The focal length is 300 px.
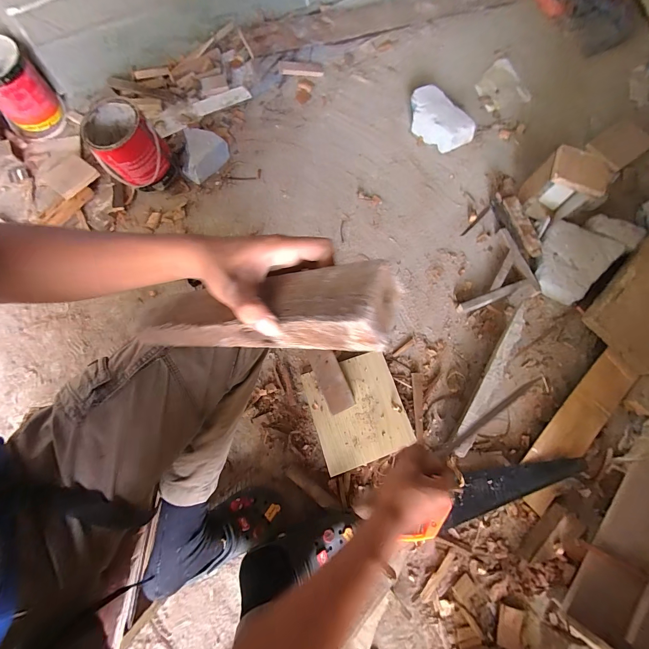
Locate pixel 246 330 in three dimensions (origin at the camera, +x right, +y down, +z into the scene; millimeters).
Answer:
(-71, 5, 273)

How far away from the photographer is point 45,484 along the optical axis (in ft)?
1.11

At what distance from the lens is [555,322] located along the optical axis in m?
0.79

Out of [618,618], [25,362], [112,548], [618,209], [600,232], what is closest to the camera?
[112,548]

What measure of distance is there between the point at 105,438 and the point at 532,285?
95.0cm

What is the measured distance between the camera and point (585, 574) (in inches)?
23.48

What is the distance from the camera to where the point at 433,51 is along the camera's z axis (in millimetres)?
1051

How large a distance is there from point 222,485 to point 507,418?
670mm

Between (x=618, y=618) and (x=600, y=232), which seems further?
(x=600, y=232)

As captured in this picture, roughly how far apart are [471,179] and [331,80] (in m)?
0.57

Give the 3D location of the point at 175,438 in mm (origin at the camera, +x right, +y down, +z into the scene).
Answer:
(-213, 162, 429)

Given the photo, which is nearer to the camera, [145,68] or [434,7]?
[145,68]

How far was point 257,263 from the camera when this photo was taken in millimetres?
258

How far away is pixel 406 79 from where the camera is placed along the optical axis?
1.00 metres

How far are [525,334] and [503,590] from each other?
558 mm

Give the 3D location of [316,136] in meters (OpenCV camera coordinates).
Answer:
(-0.024, -0.601, 0.959)

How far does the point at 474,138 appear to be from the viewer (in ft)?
3.17

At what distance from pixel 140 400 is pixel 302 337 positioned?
0.988ft

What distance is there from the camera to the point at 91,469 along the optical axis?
0.37 metres

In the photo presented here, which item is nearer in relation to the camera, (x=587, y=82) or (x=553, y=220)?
(x=553, y=220)

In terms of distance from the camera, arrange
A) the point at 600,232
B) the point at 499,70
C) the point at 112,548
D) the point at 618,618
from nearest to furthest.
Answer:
the point at 112,548
the point at 618,618
the point at 600,232
the point at 499,70

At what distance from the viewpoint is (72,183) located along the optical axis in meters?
0.84

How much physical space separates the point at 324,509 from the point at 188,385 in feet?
1.30
